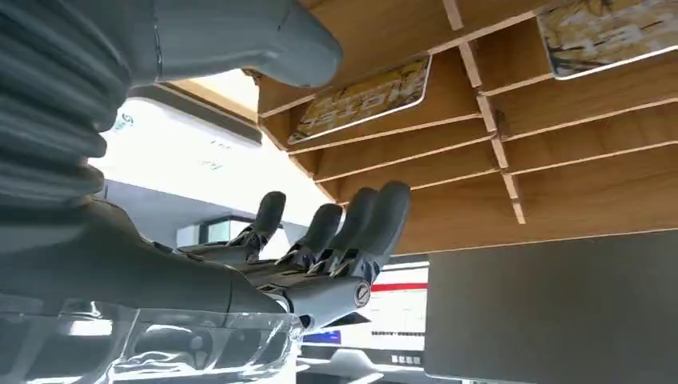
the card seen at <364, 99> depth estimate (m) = 0.128
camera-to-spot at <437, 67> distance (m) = 0.171
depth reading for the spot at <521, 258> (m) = 0.290
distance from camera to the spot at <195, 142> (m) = 0.320
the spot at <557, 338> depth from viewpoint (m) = 0.249
